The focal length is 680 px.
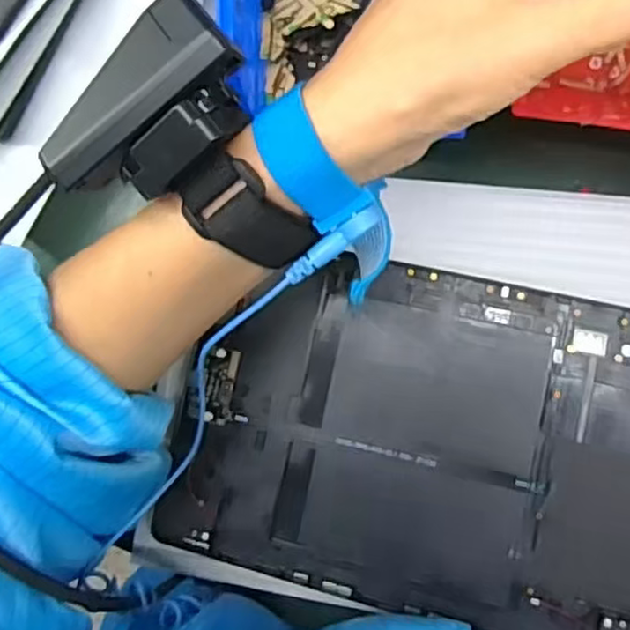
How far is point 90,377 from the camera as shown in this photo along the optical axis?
0.773ft

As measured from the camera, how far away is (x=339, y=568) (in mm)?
335

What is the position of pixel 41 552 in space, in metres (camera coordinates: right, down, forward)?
(-0.095, 0.081, 0.250)

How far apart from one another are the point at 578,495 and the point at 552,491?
0.012 m

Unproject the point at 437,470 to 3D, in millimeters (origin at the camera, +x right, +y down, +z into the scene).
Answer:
(57, 71, 330)

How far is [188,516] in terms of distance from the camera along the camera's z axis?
0.346m

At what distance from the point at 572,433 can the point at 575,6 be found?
7.88 inches

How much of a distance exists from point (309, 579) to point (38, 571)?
13.3 cm

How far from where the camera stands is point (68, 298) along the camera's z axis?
0.779 ft

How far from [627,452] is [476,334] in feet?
0.272

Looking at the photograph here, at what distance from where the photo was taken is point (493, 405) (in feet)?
1.072

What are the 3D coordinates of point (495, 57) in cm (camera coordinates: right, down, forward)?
(5.1, -7.2, 18.4)

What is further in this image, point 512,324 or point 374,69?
point 512,324

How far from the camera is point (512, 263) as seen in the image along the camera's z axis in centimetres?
32.4

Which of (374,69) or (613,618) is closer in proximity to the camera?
(374,69)

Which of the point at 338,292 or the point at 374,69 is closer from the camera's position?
the point at 374,69

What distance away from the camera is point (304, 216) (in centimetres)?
22.6

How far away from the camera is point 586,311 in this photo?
0.320 meters

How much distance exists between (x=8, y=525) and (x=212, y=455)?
0.119 m

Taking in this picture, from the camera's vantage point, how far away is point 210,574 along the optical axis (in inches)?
13.94

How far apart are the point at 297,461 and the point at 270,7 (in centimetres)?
22.3
